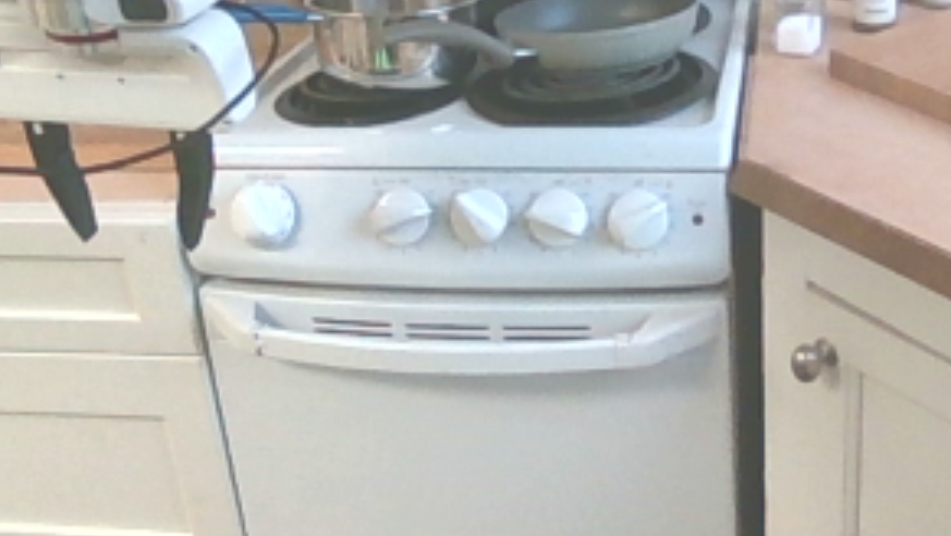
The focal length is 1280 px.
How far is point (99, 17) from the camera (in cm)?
80.2
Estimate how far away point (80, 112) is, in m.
0.86
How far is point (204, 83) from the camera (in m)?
0.82
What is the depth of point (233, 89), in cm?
83.5
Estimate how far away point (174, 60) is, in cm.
82.8
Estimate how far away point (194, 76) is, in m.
0.83
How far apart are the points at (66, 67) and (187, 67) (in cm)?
9.1
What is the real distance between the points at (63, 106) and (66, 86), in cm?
1.6
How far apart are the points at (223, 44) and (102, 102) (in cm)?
9.9
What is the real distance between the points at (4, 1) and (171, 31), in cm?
14.0
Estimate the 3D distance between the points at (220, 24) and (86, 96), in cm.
10.9
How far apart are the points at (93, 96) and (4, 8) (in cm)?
8.3
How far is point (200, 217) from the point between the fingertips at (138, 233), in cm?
5.4
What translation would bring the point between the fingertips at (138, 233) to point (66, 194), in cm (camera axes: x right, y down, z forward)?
-4.7, -2.9, -1.2
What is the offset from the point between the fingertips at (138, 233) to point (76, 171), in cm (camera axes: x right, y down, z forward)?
-4.0, -4.5, -1.1
